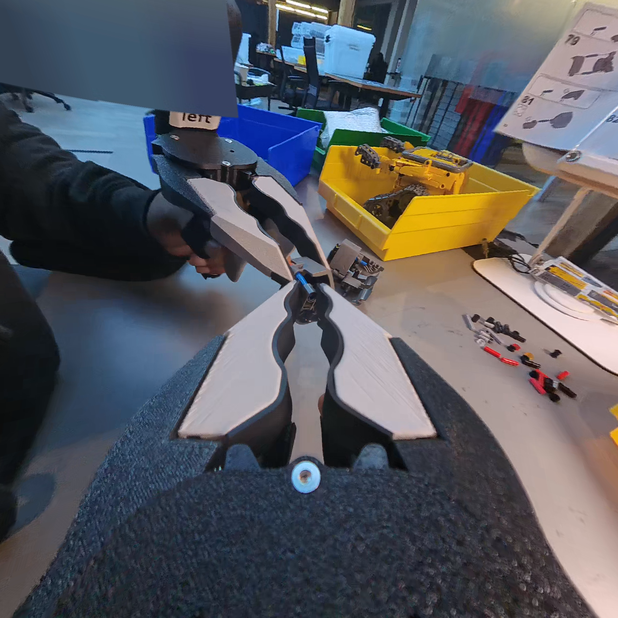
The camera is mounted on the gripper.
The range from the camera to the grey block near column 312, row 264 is 0.165m.
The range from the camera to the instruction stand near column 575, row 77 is 0.301m.
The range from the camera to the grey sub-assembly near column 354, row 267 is 0.338m.
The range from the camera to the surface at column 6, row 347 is 0.169m.
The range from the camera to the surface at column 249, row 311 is 0.281m.
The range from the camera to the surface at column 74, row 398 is 0.192m.
